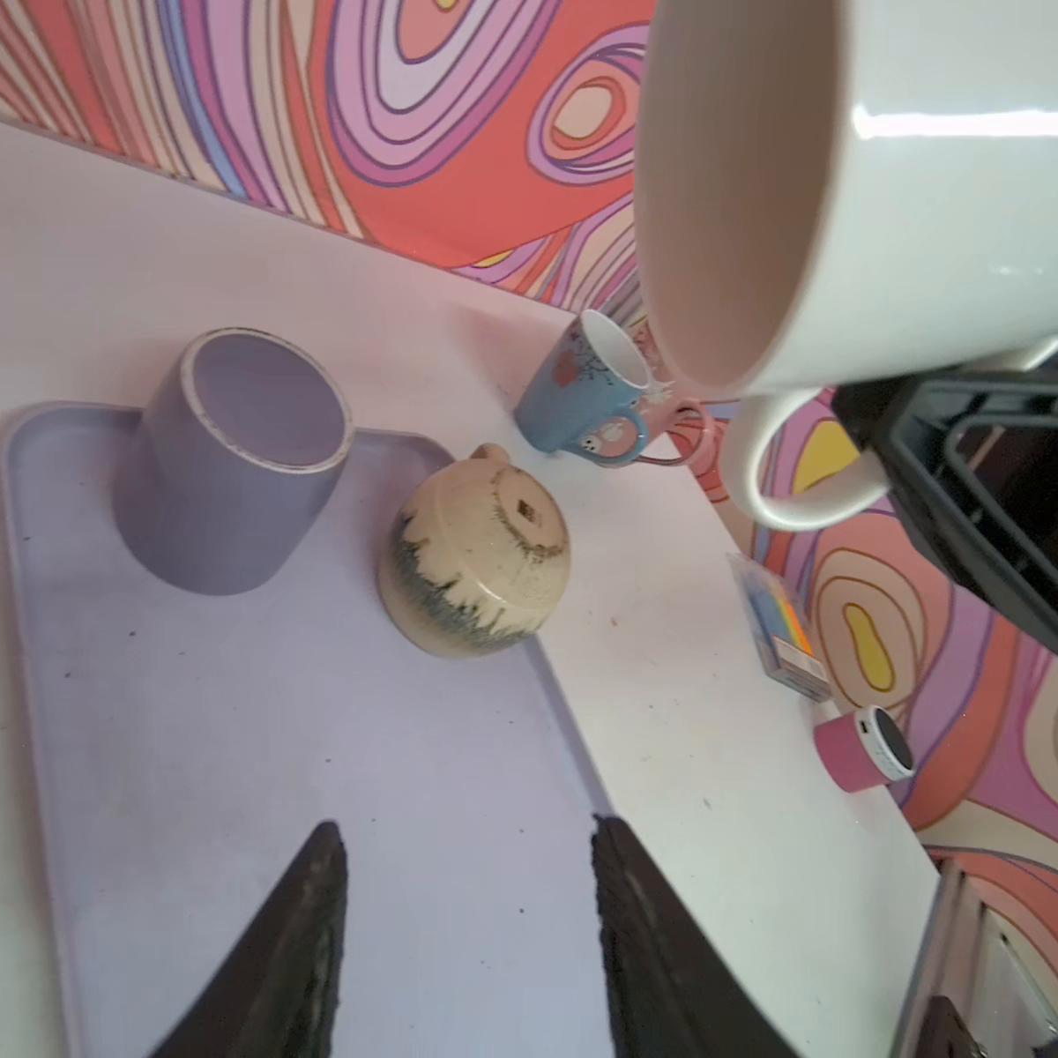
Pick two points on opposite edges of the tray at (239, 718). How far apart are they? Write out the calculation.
Physical size ≈ 27.8 cm
Edges: (31, 734), (575, 728)
Size in the image = √((575 - 31)² + (734 - 728)²) = 544 px
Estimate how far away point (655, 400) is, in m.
0.54
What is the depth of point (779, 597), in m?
0.66
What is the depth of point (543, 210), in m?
0.67
